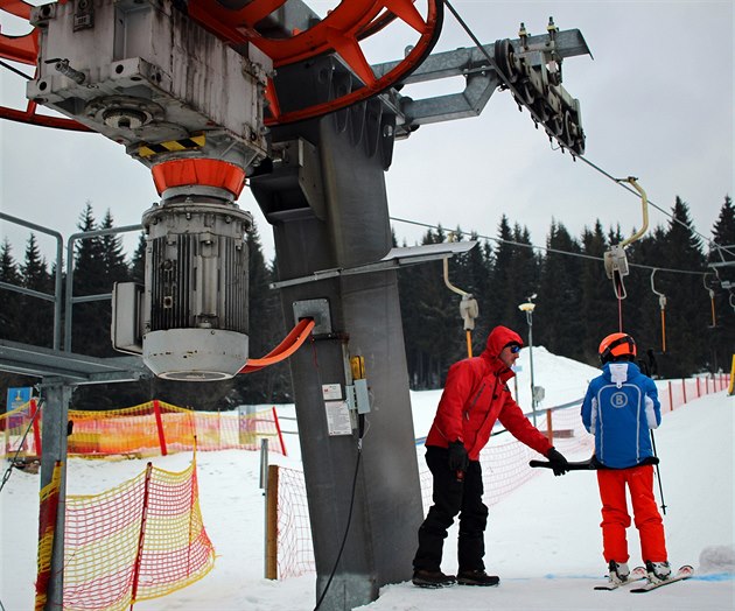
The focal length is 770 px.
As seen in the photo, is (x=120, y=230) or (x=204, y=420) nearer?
(x=120, y=230)

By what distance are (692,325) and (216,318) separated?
54948mm

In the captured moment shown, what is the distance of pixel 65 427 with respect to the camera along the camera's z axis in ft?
20.0

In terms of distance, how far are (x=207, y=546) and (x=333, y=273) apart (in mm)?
5357

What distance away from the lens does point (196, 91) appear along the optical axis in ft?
12.8

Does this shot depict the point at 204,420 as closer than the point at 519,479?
No

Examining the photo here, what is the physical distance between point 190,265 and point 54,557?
3.20 m

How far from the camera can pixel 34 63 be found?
5.10 m

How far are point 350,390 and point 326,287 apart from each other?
2.53 ft

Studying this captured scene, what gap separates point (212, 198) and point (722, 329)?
55537 mm

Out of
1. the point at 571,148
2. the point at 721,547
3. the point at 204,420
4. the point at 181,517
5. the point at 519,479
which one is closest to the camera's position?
the point at 721,547

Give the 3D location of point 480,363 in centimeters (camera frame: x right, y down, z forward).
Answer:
(83, 43, 571)

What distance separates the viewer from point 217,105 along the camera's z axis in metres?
4.04

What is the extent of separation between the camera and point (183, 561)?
8.65 m

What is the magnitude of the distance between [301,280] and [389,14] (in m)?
1.97

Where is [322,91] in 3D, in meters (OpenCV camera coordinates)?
(-0.32, -1.53, 5.52)

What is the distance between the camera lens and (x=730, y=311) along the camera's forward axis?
51938mm

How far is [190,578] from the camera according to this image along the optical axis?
8.21 meters

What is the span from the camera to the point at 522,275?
64.2 m

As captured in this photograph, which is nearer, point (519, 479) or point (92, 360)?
point (92, 360)

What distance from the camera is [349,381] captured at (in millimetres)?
5621

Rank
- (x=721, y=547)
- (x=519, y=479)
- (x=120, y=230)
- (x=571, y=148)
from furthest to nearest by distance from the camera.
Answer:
1. (x=519, y=479)
2. (x=571, y=148)
3. (x=120, y=230)
4. (x=721, y=547)

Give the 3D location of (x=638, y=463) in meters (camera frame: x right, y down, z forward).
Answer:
(1.88, 1.10, 5.35)
